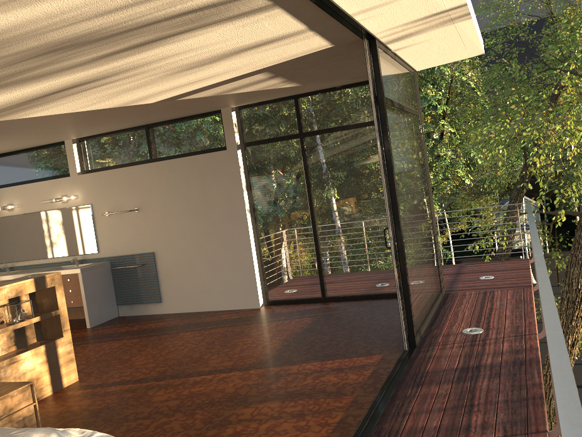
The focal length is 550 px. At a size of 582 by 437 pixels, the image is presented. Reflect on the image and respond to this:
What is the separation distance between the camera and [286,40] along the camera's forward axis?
3.84 meters

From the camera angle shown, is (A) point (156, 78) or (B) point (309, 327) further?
(B) point (309, 327)

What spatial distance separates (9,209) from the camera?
8153mm

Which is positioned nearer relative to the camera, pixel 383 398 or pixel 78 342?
pixel 383 398

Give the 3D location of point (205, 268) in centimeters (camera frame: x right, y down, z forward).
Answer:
(-108, 63, 713)

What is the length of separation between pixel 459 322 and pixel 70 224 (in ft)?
18.0

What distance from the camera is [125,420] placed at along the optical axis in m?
3.89

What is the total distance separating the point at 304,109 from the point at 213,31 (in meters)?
3.25

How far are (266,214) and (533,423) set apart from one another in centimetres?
441

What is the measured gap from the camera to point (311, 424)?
3.34m

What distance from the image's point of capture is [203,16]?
3.05 m

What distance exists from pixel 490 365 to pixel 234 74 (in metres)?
2.85

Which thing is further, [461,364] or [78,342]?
[78,342]

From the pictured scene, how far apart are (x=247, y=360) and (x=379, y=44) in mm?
2859

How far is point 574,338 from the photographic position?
780 cm

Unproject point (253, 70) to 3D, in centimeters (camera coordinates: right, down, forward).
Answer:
(-29, -115, 435)

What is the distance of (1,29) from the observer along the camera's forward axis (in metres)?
2.60

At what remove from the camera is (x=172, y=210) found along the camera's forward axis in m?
7.22

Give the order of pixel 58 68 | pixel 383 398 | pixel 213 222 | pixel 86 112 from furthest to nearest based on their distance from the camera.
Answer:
1. pixel 213 222
2. pixel 86 112
3. pixel 383 398
4. pixel 58 68

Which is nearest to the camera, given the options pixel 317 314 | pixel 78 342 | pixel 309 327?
pixel 309 327

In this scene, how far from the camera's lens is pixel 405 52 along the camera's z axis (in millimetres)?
5139

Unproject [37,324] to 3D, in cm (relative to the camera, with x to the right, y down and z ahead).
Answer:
(-219, 92, 497)

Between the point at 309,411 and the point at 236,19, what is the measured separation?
243 cm
